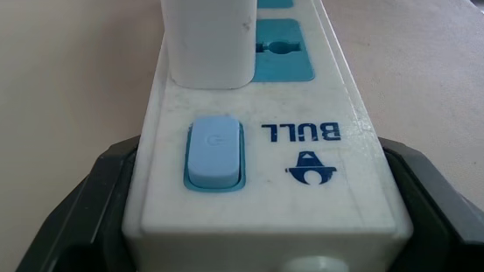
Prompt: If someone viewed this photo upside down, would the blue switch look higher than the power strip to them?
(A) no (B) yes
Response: (A) no

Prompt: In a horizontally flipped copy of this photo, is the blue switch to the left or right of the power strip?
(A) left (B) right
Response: (B) right

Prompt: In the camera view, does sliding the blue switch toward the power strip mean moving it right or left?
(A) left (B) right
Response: (B) right

